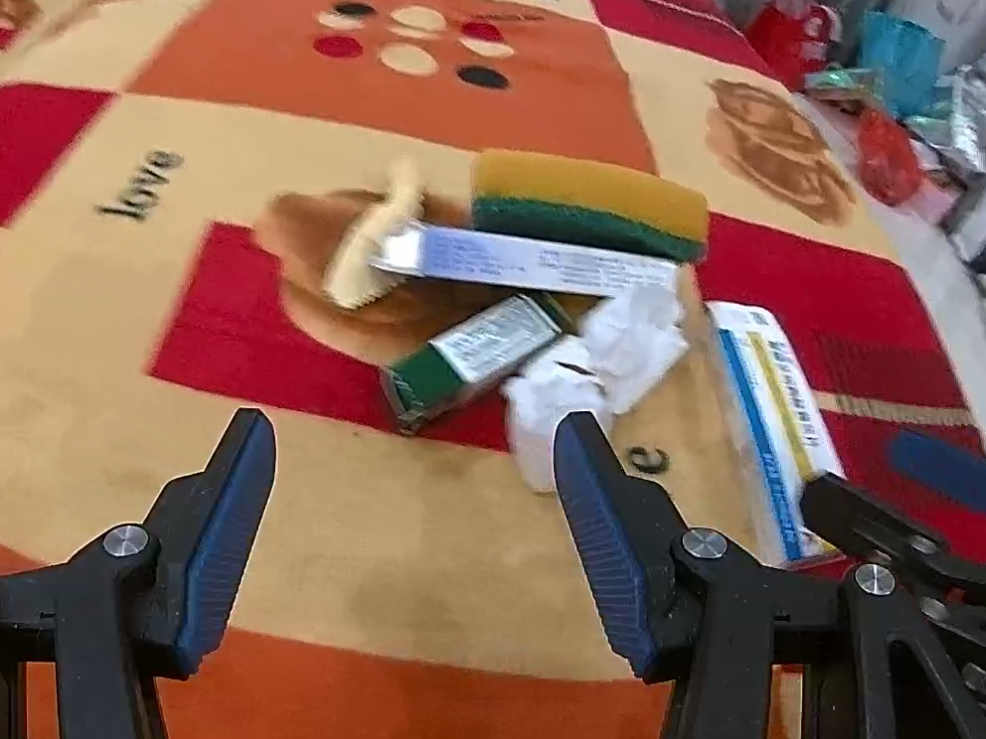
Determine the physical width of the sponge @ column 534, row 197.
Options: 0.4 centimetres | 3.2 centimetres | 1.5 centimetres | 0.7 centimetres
3.2 centimetres
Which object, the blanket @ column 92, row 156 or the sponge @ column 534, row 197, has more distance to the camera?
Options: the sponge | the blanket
the blanket
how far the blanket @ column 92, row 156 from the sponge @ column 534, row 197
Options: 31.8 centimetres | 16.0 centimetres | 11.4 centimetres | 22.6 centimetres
22.6 centimetres
